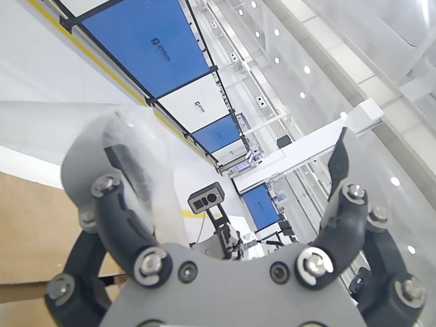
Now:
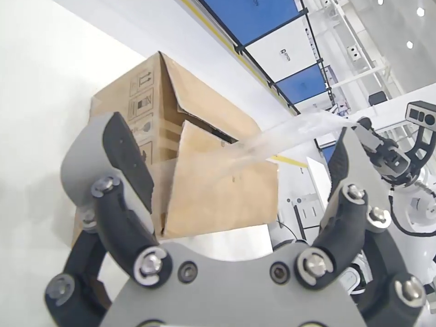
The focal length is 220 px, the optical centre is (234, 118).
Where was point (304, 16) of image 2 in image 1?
[214, 72]
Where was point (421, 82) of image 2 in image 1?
[315, 125]
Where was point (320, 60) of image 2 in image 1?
[232, 110]
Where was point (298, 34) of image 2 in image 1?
[210, 87]
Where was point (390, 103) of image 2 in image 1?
[294, 145]
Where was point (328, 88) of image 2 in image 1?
[242, 135]
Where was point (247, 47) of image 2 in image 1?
[159, 99]
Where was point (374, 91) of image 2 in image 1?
[280, 135]
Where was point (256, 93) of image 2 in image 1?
[171, 145]
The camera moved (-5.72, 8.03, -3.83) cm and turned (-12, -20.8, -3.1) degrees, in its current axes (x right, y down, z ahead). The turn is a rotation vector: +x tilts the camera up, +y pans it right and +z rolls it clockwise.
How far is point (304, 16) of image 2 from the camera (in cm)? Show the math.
Match in image 1: (214, 72)
Lens distortion: small
Corrected for the turn = (214, 72) rotated by (12, 20.8, 3.1) degrees = (301, 19)
Disparity in x = 301 - 304 = -3 px, too small to triangulate
Depth by eye ≈ 290.5 cm
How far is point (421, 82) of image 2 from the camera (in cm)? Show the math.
Match in image 1: (315, 125)
Lens distortion: too large to triangulate
Depth by eye ≈ 631.5 cm
